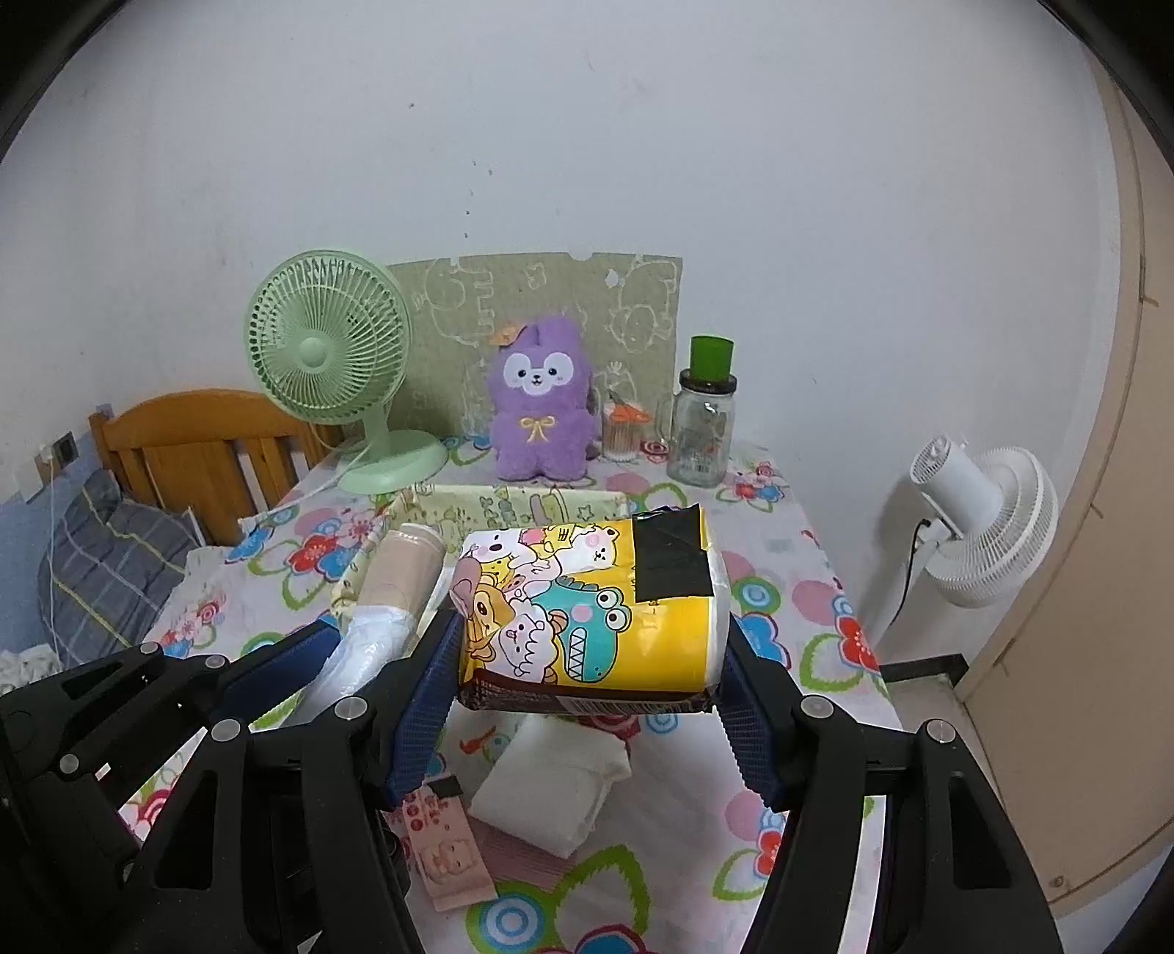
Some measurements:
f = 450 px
Which one could be packed into the other's tight-fitting case, the purple plush toy near (540, 379) or the cartoon tissue pack near (609, 617)?
=> The cartoon tissue pack.
If only a small saucer is free to put one down on, which would fit on it more easily, the cartoon tissue pack near (609, 617) or the purple plush toy near (540, 379)?
=> The cartoon tissue pack.
With pixel rows counted downward from the top edge, which has the larger row number, the purple plush toy near (540, 379) or the cartoon tissue pack near (609, 617)?
=> The cartoon tissue pack.
If the cartoon tissue pack near (609, 617) and the purple plush toy near (540, 379) were slid sideways until both sat on one line of sight from the camera, which would block the view of the other, the cartoon tissue pack near (609, 617) or the purple plush toy near (540, 379)?
=> The cartoon tissue pack.
